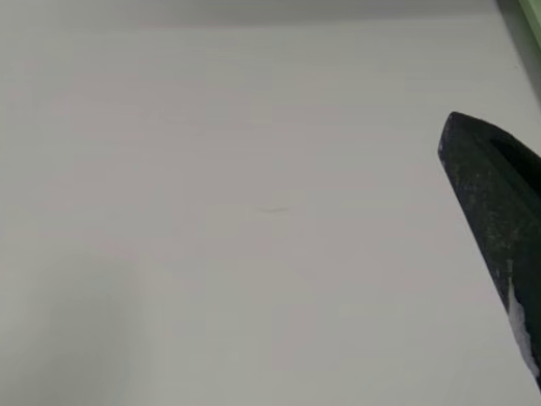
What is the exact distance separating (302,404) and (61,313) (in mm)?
107

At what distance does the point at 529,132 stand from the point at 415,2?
10.3 centimetres

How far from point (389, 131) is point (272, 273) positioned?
10.2 cm

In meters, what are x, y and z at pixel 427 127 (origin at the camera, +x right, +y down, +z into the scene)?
(0.077, -0.039, 0.358)

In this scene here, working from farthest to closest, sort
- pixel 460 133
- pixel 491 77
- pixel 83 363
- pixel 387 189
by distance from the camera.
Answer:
1. pixel 491 77
2. pixel 387 189
3. pixel 83 363
4. pixel 460 133

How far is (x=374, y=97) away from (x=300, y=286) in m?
0.118

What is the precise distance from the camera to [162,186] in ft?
1.065

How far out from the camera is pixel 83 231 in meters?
0.307

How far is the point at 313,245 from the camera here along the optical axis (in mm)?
316

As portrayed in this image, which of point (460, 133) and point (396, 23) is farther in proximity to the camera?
point (396, 23)

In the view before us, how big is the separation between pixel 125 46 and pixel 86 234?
123 millimetres

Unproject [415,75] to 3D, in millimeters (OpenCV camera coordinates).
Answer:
(76, -69, 377)

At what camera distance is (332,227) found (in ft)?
1.055

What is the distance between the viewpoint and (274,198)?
327 mm

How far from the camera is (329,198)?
1.081 feet

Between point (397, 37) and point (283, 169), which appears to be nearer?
point (283, 169)

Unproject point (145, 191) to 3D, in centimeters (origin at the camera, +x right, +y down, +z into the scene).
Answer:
(-6.1, -0.5, 32.2)

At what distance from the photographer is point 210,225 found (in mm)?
316

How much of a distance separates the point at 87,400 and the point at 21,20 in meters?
0.231

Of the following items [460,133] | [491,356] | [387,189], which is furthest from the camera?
[387,189]

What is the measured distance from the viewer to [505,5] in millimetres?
411

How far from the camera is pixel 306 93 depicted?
36.3 cm

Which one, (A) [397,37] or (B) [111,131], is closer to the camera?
(B) [111,131]
